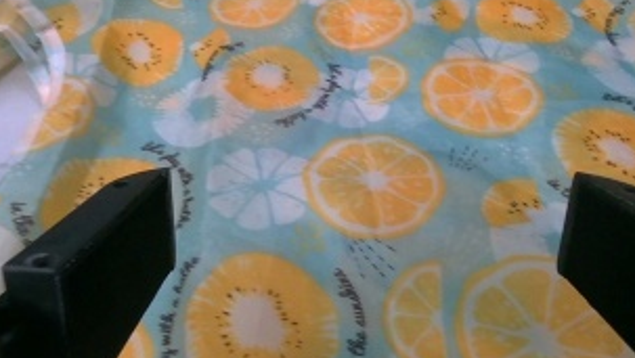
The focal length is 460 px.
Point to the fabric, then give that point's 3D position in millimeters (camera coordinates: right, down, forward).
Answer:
[380, 61], at (31, -58, 220)

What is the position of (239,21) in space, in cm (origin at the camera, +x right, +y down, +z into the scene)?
(-4.3, -8.7, 24.6)

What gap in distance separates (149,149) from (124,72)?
0.057 m

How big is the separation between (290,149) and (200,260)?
0.192ft

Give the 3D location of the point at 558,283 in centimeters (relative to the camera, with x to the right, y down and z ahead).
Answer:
(7.7, 3.3, 14.6)

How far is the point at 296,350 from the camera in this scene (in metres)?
0.142

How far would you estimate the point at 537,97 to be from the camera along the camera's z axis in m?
0.198

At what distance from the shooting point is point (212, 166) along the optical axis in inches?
7.46

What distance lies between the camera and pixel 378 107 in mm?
202

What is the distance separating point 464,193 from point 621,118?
7.9cm

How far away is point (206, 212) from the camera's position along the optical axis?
6.91 inches

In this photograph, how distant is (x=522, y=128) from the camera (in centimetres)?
18.7

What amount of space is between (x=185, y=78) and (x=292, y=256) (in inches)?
4.46

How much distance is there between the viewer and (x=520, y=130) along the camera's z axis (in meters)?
0.186

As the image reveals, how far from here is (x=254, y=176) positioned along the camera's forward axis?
184 millimetres

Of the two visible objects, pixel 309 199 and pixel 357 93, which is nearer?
pixel 309 199

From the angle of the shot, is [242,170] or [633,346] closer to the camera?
[633,346]

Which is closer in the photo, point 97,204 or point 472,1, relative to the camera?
point 97,204
